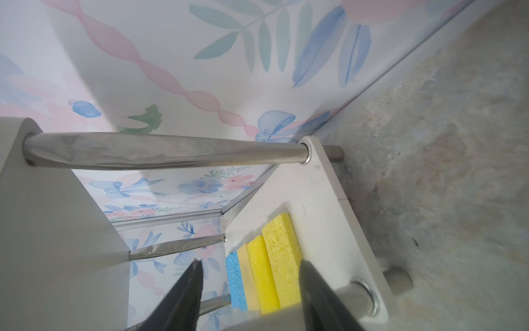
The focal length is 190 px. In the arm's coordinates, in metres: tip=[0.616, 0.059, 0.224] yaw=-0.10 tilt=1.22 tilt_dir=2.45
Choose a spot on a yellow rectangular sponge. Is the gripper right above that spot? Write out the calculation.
Yellow rectangular sponge: at (250, 291)
Spot straight below the gripper: (441, 228)
Offset right in the picture ≈ -0.274 m
Offset up in the picture ≈ -0.166 m
Picture right, in the arm's axes = (cos(yaw), sin(yaw)) = (cos(-0.10), sin(-0.10)) = (0.995, -0.100)
Picture up, in the arm's axes = (-sin(yaw), cos(yaw)) = (0.100, 0.995)
Move = offset right * picture right + offset up * picture up = -0.274 * (0.995, -0.100) + (-0.166) * (0.100, 0.995) = (-0.289, -0.138) m
Target = tip + move = (0.616, 0.059) + (-0.289, -0.138) = (0.327, -0.079) m
Length of the move = sqrt((-0.289)^2 + (-0.138)^2) = 0.320 m
Lined up (within 0.02 m)? 0.320 >= 0.02, so no
